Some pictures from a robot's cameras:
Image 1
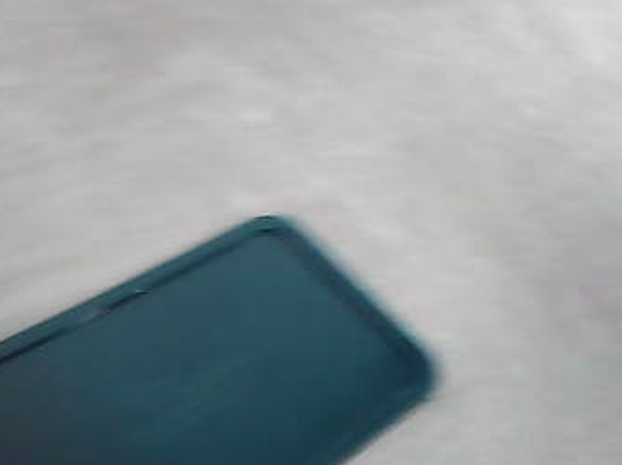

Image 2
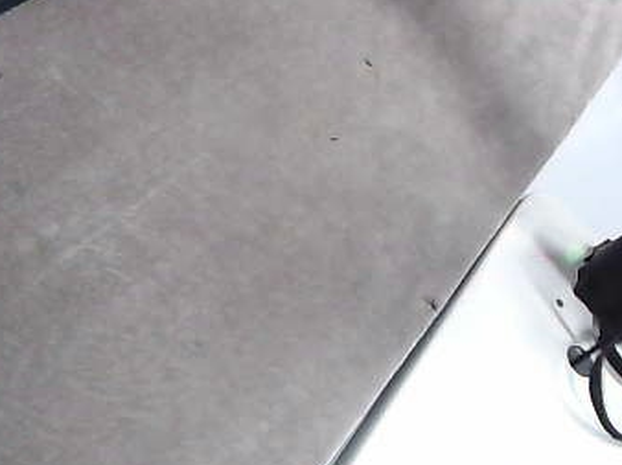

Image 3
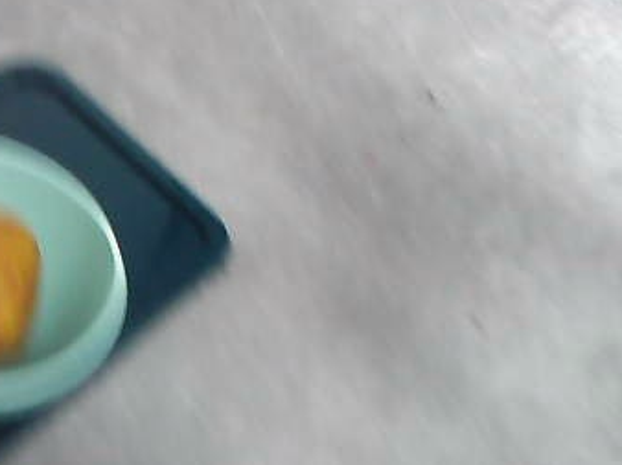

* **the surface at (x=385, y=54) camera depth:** 0.658 metres
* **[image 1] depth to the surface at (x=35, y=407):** 0.428 metres
